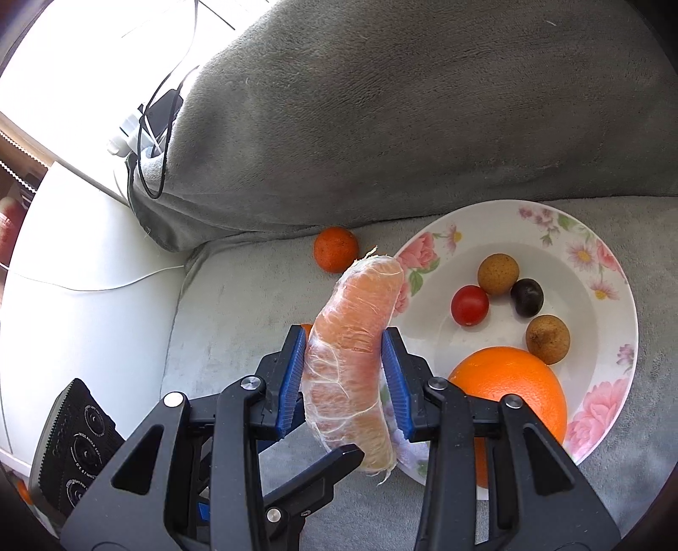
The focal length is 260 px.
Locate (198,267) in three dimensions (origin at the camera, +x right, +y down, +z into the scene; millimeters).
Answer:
(-261, 0, 433)

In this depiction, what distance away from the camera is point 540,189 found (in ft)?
0.47

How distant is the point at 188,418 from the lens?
61mm

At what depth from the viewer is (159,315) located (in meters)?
0.42

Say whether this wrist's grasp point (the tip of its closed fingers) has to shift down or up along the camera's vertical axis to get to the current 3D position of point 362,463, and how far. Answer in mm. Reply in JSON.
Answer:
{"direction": "down", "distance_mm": 58}

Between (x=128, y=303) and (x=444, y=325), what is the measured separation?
0.51 metres

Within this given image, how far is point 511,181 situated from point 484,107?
0.229 ft

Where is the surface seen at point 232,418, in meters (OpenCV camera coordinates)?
(-0.030, 0.042, 0.060)

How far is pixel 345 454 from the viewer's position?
90 millimetres

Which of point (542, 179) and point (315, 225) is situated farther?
point (315, 225)

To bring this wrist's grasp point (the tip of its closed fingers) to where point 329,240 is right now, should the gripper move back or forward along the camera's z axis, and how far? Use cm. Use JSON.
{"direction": "forward", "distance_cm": 9.0}

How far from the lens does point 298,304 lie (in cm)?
25.5

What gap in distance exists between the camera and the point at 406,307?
0.17 meters

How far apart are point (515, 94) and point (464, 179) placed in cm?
8.2

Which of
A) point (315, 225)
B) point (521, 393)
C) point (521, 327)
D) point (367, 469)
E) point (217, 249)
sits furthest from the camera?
point (217, 249)

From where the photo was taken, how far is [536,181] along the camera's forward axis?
0.14 metres

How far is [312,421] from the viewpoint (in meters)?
0.10

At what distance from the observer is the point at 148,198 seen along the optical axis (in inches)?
12.24

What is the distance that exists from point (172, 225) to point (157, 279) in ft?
0.43

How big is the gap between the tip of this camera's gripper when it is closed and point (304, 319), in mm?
119

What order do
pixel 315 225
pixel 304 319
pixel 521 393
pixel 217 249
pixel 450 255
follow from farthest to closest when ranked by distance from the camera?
1. pixel 217 249
2. pixel 315 225
3. pixel 304 319
4. pixel 450 255
5. pixel 521 393

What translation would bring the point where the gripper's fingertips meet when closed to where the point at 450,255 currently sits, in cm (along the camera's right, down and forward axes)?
(7.2, -4.5, 3.4)

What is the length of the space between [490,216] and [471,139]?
0.05 m

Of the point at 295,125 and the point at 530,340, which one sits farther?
the point at 295,125

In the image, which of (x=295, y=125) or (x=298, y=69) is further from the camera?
(x=295, y=125)

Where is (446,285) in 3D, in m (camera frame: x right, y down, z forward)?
(0.071, 0.011, 0.165)
